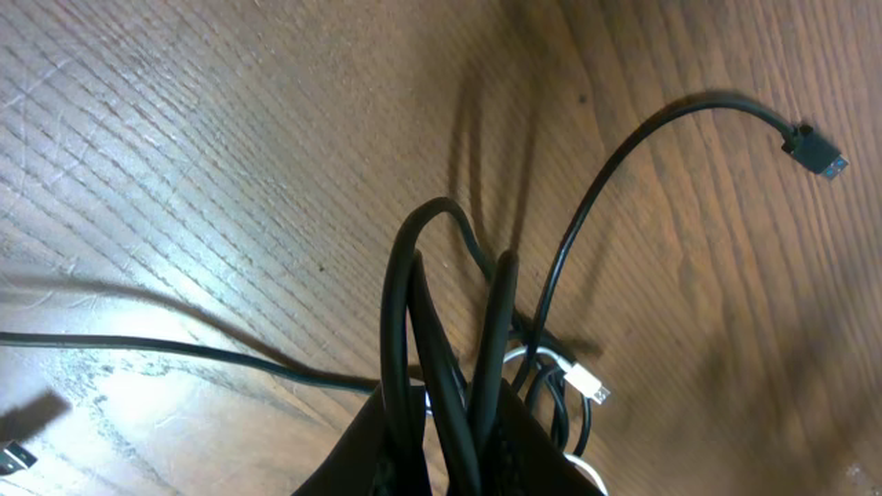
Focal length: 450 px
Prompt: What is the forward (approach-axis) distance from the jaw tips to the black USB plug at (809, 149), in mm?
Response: About 157 mm, forward only.

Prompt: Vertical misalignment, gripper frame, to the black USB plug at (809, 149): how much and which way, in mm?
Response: 18 mm up in the wrist view.

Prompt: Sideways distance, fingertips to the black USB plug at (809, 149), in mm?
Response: 188 mm to the right or so.

